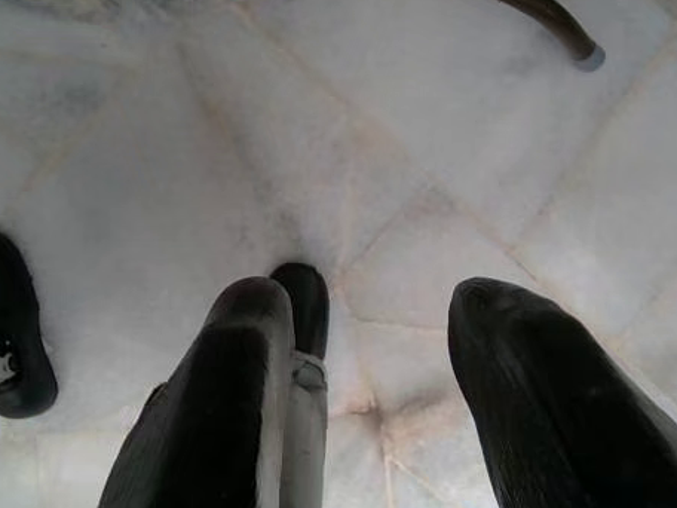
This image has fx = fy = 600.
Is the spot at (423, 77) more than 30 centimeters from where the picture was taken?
Yes
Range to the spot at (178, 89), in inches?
24.3 inches from the camera.
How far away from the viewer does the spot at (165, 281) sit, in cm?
62.6 centimeters from the camera.
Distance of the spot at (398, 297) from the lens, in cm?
It's roughly 63.3 centimeters from the lens.
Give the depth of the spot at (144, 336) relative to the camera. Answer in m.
Maybe 0.629 meters.
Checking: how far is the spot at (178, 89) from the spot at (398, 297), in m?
0.315 meters or so.
